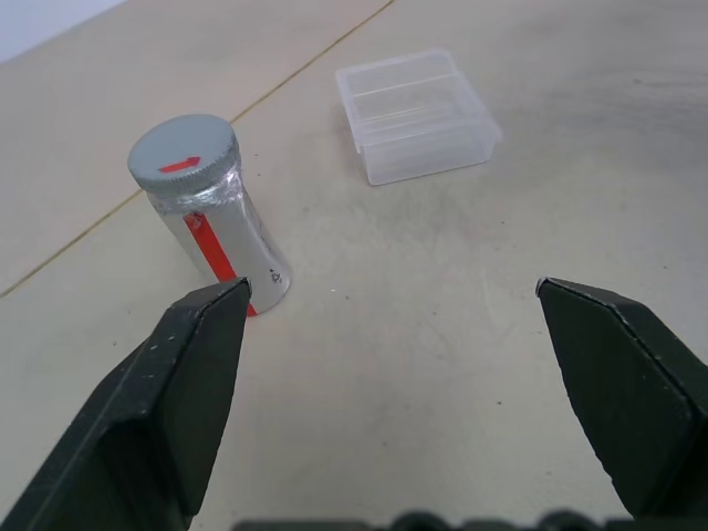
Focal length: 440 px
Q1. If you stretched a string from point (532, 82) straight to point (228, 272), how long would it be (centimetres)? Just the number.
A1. 30.2

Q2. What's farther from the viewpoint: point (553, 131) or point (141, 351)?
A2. point (553, 131)

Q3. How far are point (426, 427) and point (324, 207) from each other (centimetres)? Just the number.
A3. 16.4

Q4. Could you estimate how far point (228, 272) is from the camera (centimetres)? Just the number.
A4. 22.7

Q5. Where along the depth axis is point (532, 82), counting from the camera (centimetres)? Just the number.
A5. 36.3

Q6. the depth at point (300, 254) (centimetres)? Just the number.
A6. 28.1

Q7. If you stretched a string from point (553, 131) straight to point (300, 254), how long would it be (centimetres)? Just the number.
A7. 21.1

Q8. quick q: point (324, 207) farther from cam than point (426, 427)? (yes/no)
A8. Yes.

